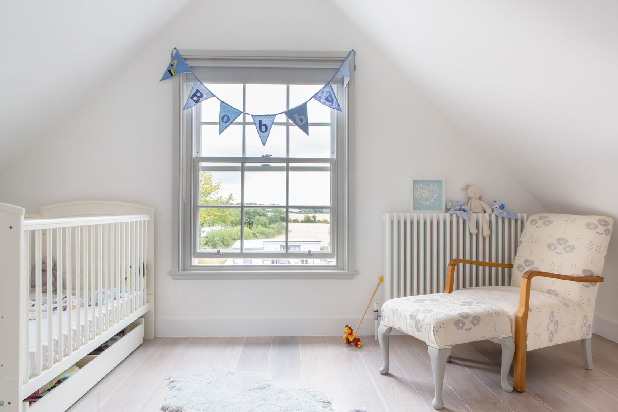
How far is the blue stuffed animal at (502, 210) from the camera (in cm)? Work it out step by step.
Opposite edges: (492, 207), (518, 217)
Real size ≈ 19.6 cm
Size in the image = √((518 - 492)² + (217 - 207)²) = 28 px
Focal length ≈ 360 px
Distance = focal length · real size / size in the image = 360 · 19.6 / 28 = 252.0 cm
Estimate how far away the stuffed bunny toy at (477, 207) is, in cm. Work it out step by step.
Opposite edges: (474, 185), (483, 236)
Real size ≈ 37.0 cm
Size in the image = √((483 - 474)² + (236 - 185)²) = 52 px
Distance = focal length · real size / size in the image = 360 · 37.0 / 52 = 256.2 cm
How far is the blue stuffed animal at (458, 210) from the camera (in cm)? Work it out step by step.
Opposite edges: (446, 203), (469, 212)
Real size ≈ 17.0 cm
Size in the image = √((469 - 446)² + (212 - 203)²) = 25 px
Distance = focal length · real size / size in the image = 360 · 17.0 / 25 = 244.8 cm
